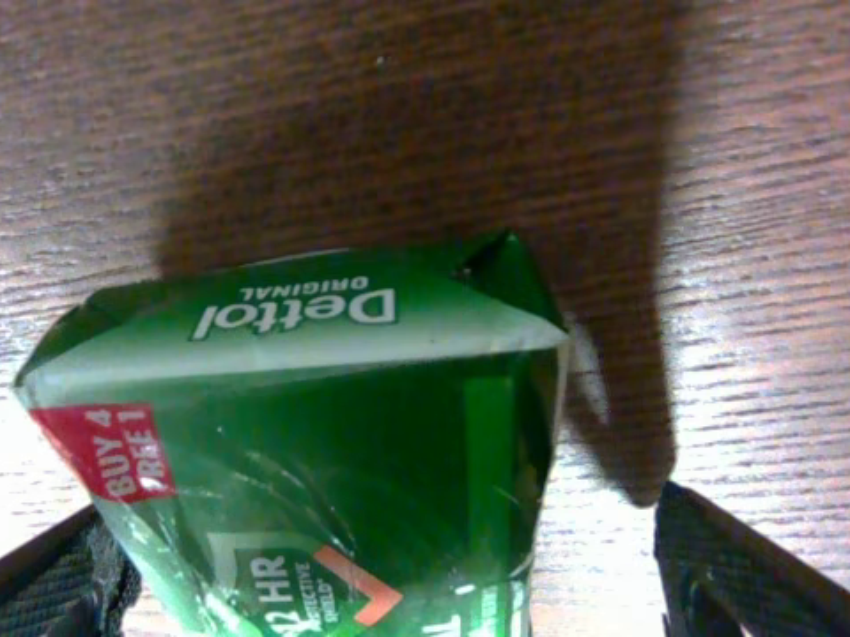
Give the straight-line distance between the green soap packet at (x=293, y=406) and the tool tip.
Looks like 49 millimetres.
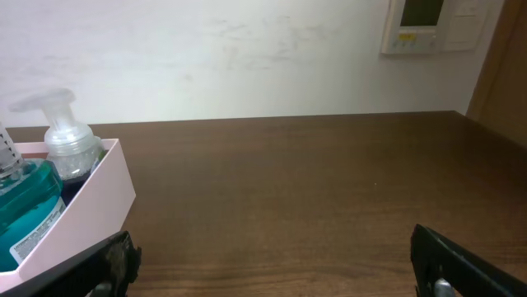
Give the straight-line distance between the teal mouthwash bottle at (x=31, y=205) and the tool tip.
Looks like 195 millimetres.
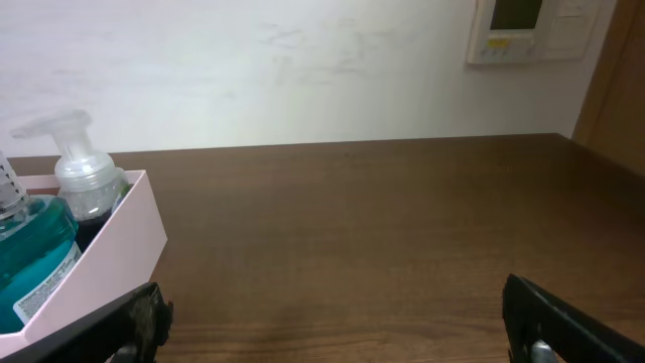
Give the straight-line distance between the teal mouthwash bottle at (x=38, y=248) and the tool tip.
Looks like 195 millimetres.
